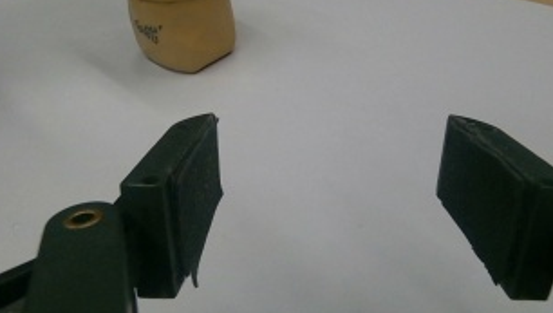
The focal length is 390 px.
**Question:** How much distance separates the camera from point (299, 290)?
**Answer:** 17.2 cm

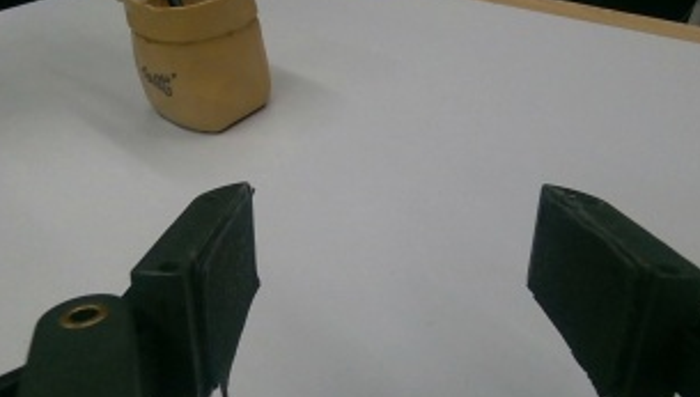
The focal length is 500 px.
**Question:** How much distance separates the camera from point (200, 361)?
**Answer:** 7.4 cm

